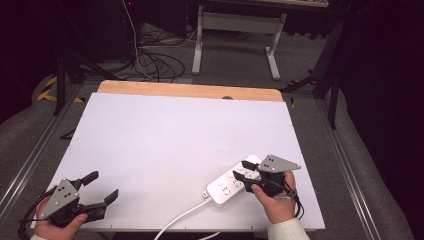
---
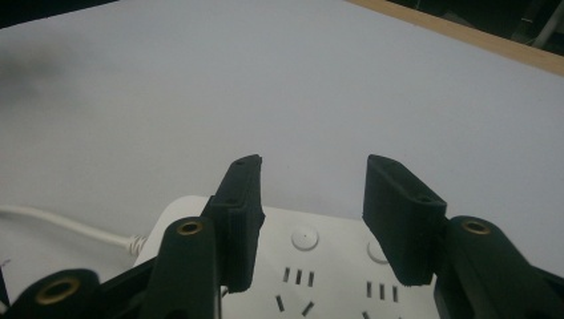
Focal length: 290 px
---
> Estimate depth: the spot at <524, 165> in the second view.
24.0 centimeters.
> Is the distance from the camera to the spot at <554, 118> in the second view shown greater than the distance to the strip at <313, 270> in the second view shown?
Yes.
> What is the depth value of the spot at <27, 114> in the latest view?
28.7 centimeters.
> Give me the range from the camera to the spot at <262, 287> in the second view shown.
14.4 centimeters.
